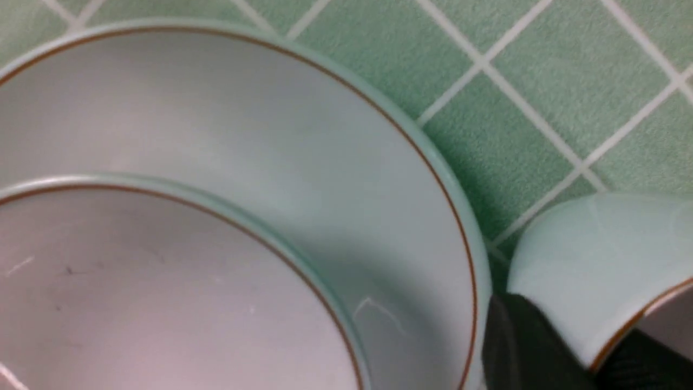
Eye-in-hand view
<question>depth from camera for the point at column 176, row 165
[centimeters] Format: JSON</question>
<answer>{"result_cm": 14.8}</answer>
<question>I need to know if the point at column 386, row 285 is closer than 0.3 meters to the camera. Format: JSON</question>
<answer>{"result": true}</answer>
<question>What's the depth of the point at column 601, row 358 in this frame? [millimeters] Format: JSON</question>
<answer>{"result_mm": 86}</answer>
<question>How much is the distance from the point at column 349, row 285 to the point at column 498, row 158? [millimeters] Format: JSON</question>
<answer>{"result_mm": 61}</answer>
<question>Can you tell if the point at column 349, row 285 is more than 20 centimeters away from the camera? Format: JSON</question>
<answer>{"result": false}</answer>
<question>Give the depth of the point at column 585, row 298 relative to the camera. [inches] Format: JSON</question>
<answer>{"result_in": 3.9}</answer>
